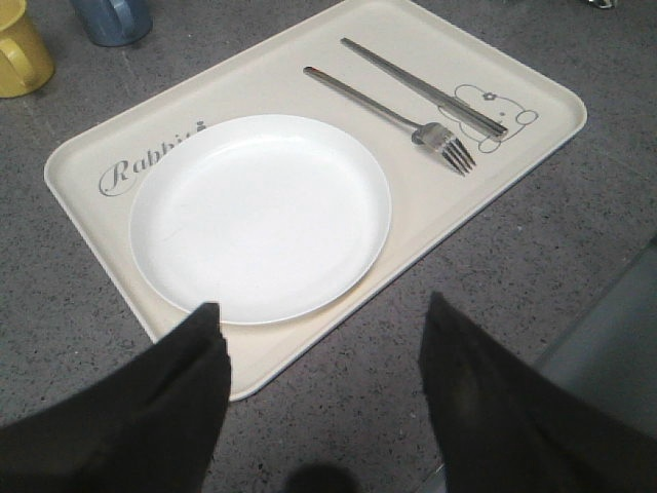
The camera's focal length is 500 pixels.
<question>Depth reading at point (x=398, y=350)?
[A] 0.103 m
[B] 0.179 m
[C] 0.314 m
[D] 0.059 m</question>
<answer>[C]</answer>
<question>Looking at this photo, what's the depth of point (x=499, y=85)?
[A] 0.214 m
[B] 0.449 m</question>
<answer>[B]</answer>
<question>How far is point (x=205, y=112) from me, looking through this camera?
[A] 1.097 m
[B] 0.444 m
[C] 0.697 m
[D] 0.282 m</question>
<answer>[B]</answer>
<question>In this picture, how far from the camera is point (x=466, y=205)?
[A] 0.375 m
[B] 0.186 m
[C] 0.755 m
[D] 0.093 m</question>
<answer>[A]</answer>
